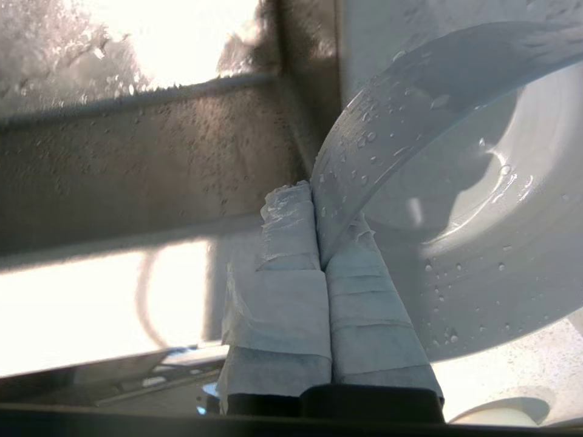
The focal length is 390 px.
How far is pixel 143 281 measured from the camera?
252mm

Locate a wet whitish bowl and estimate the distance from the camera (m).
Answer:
[498, 200], 0.166 m

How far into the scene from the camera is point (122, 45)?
14.48 inches

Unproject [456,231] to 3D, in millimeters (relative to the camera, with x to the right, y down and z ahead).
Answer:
(72, 6, 174)

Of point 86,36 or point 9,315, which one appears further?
point 86,36

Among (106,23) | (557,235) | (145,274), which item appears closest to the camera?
(557,235)

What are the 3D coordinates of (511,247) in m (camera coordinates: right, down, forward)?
(0.092, 0.012, 0.167)

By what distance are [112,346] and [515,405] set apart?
0.383 m

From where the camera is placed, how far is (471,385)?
0.367 metres

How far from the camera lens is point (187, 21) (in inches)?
14.20

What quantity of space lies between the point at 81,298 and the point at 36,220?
0.251 ft

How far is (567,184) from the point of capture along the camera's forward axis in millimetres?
154

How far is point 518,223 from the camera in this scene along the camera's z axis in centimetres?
16.6

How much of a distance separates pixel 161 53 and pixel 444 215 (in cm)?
31.9

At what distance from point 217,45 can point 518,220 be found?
0.312 meters

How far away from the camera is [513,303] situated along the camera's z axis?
0.545 ft

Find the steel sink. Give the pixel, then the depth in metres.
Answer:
(85,164), 0.321 metres

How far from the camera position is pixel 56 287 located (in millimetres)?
244

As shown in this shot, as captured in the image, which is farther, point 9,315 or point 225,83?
point 225,83
